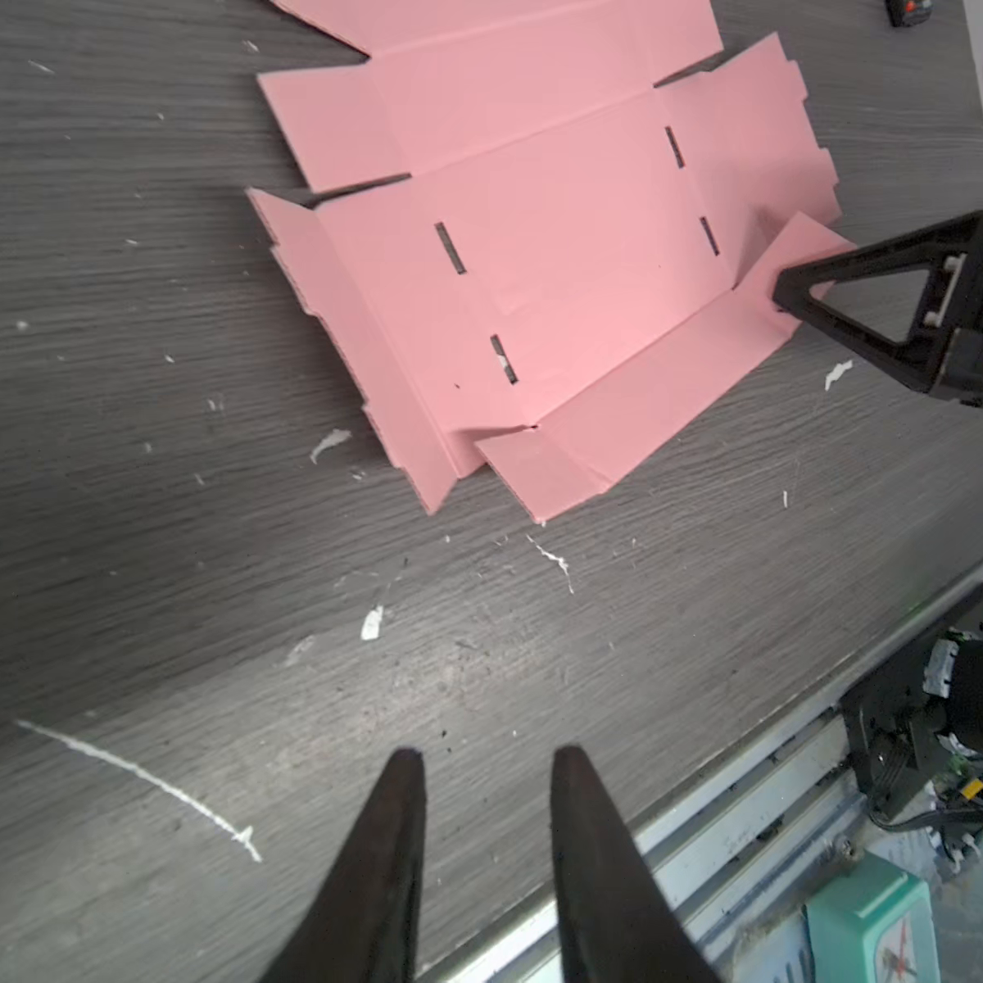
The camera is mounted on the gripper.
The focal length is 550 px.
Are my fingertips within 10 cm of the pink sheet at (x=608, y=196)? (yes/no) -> no
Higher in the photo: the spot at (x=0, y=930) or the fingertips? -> the fingertips
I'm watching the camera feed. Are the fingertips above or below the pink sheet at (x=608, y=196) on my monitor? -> below
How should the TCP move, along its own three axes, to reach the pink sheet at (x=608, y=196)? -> right by 5.9 cm; up by 8.0 cm; forward by 21.5 cm
